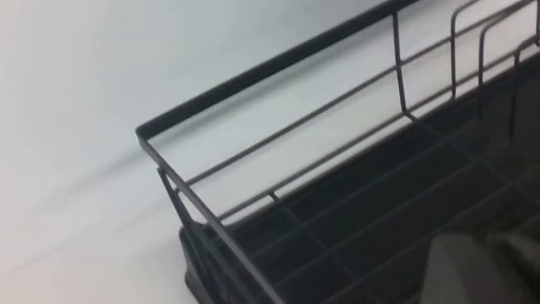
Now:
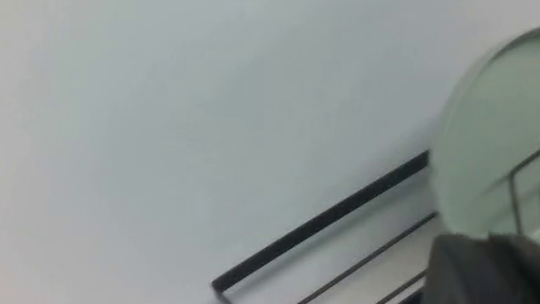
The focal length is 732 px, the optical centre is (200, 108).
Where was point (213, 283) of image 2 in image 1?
[138, 130]
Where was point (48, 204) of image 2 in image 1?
out of view
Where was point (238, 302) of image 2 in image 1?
[165, 150]
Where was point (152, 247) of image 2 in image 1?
[70, 86]
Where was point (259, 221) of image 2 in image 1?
[195, 66]
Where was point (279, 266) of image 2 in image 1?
[212, 117]
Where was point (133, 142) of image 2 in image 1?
out of view
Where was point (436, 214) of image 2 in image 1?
[387, 72]
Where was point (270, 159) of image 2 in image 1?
out of view
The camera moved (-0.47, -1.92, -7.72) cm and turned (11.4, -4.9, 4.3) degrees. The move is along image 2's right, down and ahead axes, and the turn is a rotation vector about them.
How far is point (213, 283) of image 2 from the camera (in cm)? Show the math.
Same point in image 1: (138, 130)
Lens distortion: small
Without the rotation = (138, 130) rotated by (-11.4, 4.9, -4.3) degrees = (208, 281)
Parallax in x = 208 - 213 = -5 px, too small to triangulate
Estimated depth ~ 50.8 cm
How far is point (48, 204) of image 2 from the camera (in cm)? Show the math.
Same point in image 1: out of view, so can't triangulate
Estimated depth ~ 51.9 cm
